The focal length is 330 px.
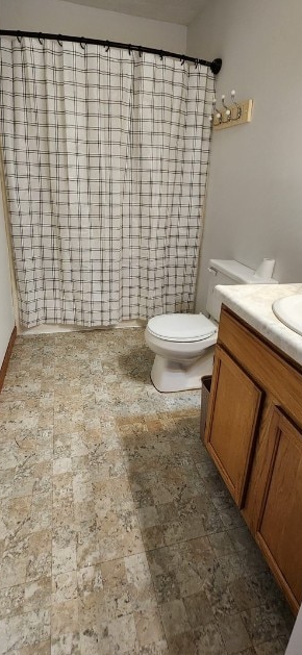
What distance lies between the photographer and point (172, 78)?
196 cm

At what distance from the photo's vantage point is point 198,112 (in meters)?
2.06

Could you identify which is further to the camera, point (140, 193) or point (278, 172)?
point (140, 193)

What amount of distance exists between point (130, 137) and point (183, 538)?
2194 mm

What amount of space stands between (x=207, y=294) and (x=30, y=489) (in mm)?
1477

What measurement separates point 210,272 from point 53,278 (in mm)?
1120

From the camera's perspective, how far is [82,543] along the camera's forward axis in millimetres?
1182

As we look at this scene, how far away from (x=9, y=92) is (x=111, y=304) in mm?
1471

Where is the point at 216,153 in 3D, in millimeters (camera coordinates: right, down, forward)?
(442, -1186, 2108)

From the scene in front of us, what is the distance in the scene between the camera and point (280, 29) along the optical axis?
1.37 metres

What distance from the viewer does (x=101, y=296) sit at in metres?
2.43

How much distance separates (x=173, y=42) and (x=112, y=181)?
1.22 m

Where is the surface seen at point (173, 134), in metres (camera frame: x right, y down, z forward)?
(0.15, -1.32, 2.12)

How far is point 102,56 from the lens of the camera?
5.90 ft

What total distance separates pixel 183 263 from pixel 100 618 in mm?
2062

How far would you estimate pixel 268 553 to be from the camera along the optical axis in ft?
3.24

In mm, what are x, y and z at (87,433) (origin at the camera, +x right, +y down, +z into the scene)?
(-305, 505, 1640)

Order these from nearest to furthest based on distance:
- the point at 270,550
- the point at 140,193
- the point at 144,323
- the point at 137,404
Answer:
the point at 270,550 < the point at 137,404 < the point at 140,193 < the point at 144,323

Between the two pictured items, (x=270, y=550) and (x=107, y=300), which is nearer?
(x=270, y=550)

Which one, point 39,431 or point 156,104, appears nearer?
point 39,431

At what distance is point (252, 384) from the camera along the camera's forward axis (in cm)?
100

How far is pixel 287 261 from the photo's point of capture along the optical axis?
1.51 meters

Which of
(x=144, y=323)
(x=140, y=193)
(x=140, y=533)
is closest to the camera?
(x=140, y=533)
